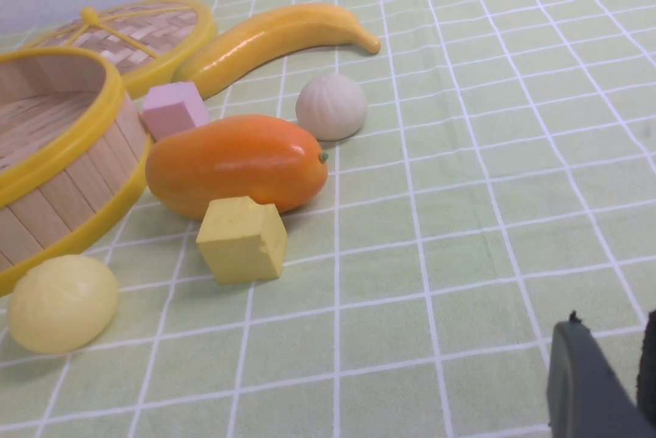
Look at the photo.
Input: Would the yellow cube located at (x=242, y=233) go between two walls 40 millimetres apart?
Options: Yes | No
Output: No
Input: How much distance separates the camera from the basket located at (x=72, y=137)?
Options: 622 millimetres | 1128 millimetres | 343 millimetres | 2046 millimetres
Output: 343 millimetres
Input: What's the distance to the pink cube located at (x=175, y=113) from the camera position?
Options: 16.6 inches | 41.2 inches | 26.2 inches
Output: 16.6 inches
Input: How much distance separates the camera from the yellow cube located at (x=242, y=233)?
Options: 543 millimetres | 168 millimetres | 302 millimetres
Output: 302 millimetres
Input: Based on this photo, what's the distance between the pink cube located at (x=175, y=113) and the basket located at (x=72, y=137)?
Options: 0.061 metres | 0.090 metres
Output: 0.090 metres
